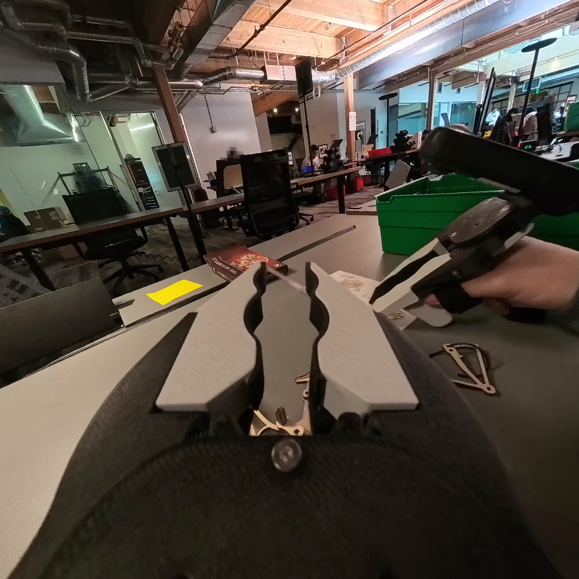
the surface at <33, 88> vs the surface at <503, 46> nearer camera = surface at <33, 88>
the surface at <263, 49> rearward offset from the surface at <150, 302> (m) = 4.37
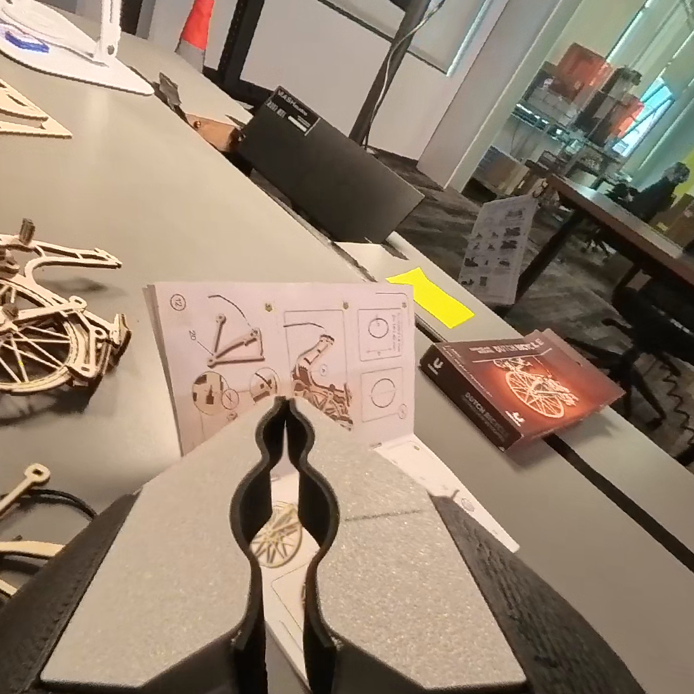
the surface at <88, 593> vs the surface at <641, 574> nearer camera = surface at <88, 593>
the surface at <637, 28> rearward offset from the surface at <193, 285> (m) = 5.88
